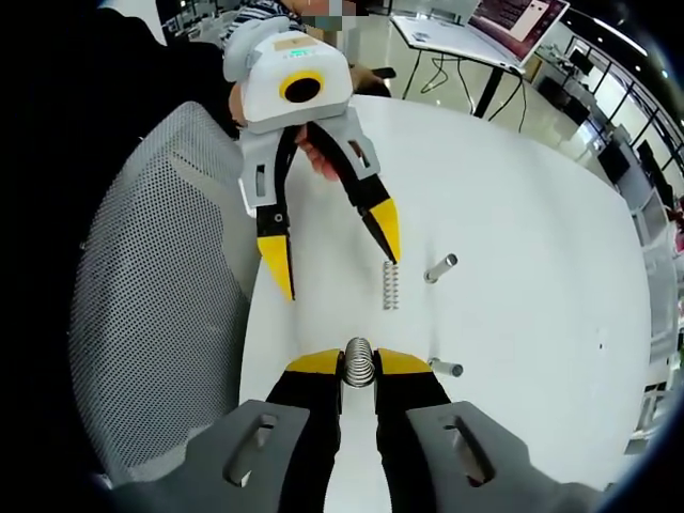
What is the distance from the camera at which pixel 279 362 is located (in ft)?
0.673

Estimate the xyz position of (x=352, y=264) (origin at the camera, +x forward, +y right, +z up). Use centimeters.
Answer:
(24.7, 0.2, -1.2)

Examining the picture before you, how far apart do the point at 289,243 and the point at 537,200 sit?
40.7 cm

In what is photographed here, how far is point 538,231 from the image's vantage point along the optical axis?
0.878 feet

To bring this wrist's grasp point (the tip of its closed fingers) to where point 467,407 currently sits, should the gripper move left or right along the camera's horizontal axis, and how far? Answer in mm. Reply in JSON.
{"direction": "right", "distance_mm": 32}

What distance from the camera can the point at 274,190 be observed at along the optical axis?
0.479ft

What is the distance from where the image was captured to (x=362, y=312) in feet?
0.742

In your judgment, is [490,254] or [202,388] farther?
[490,254]

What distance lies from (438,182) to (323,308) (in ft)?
0.754

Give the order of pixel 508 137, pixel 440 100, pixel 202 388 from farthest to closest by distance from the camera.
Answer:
pixel 440 100 > pixel 508 137 > pixel 202 388

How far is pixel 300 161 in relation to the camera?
0.308m

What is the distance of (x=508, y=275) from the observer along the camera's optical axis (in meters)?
0.240

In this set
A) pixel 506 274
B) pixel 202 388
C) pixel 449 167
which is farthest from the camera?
pixel 449 167

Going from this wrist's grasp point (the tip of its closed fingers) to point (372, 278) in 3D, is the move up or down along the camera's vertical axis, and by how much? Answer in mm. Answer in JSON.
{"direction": "up", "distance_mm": 35}

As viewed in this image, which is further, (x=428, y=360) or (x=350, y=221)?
(x=350, y=221)

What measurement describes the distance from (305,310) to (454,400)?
0.625 ft

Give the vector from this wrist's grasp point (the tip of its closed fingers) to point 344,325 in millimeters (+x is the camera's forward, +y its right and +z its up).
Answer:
(96, -10, -11)

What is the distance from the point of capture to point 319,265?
24.6cm

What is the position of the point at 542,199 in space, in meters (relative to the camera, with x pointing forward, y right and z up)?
(0.293, 0.350, 0.099)

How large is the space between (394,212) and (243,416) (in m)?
0.158

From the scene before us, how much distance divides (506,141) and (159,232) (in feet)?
1.891

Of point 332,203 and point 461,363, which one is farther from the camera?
point 332,203

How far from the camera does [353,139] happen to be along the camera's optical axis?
160 millimetres

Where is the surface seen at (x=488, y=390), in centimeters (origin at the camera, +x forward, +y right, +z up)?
(18.6, 15.7, -15.5)

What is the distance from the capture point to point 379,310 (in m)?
0.227

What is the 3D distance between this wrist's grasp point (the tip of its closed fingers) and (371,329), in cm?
9.6

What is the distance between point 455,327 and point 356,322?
4.28 inches
